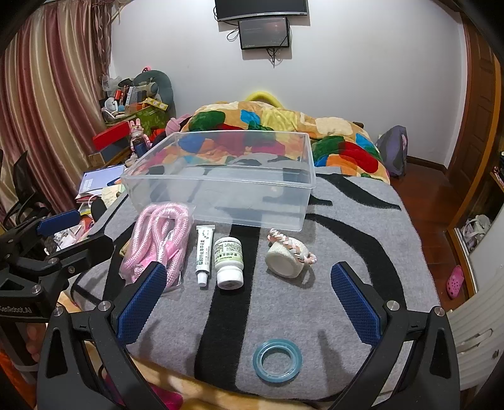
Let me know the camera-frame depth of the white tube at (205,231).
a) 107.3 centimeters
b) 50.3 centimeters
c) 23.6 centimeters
c
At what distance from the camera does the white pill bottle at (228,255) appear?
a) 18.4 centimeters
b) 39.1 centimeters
a
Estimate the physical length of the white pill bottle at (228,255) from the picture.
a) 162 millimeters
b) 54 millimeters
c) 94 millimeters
b
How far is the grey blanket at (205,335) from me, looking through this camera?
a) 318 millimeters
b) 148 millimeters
b
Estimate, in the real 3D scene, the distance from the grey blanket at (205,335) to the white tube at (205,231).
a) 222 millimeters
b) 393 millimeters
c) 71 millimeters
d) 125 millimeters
d
